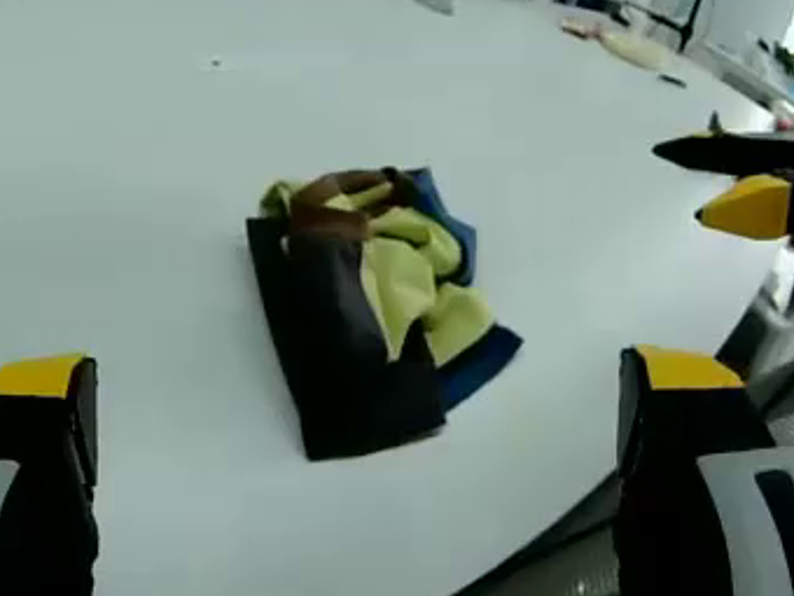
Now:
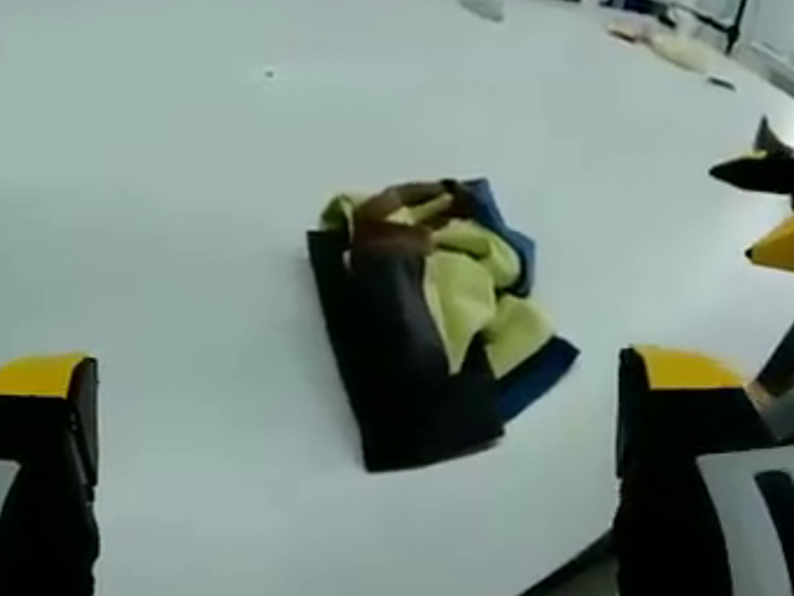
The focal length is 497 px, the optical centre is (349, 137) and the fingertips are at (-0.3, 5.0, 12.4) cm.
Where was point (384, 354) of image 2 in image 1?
[322, 342]
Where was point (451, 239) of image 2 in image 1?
[391, 227]
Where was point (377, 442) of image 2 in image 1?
[317, 431]
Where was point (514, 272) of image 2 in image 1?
[455, 260]
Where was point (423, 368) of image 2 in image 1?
[361, 355]
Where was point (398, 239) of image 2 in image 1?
[335, 226]
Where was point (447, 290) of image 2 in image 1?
[385, 278]
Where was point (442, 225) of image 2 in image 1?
[381, 213]
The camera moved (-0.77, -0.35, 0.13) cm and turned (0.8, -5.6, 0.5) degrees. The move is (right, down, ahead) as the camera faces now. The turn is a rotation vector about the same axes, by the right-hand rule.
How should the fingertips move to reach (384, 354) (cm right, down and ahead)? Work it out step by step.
Same point in image 1: (322, 342)
Lens distortion: too large to triangulate
Depth by eye ≈ 25.3 cm
Right of the camera ≈ 1.9 cm
Down from the camera ≈ 11.9 cm
From the fingertips = (right, down, depth) - fingertips = (1.9, 11.9, 25.3) - (-0.3, 5.0, 12.4) = (2.2, 6.9, 12.9) cm
Between the fingers? no
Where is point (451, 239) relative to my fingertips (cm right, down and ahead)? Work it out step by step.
Same point in image 1: (391, 227)
Lens distortion: small
With the camera's turn undone = (391, 227) rotated by (-0.8, 5.6, -0.5) degrees = (442, 235)
Disparity in x = 442 - 451 = -9 px, too small to triangulate
Depth by eye ≈ 33.8 cm
Right of the camera ≈ 7.1 cm
Down from the camera ≈ 7.1 cm
From the fingertips = (right, down, depth) - fingertips = (7.1, 7.1, 33.8) - (-0.3, 5.0, 12.4) = (7.4, 2.1, 21.4) cm
Between the fingers? no
